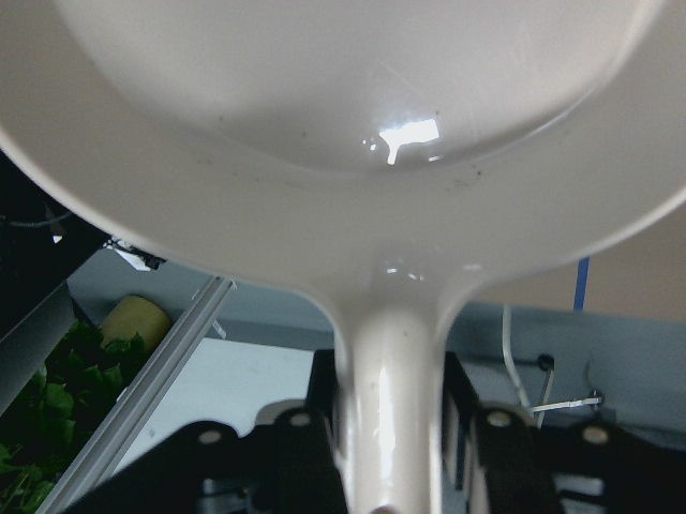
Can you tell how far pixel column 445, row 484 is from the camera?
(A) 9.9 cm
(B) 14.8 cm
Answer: B
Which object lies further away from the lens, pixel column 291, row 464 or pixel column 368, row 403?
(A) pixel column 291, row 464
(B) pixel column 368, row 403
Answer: B
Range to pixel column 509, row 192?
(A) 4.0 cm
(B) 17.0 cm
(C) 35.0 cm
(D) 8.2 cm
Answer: B
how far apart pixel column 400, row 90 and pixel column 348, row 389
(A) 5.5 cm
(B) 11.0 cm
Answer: B
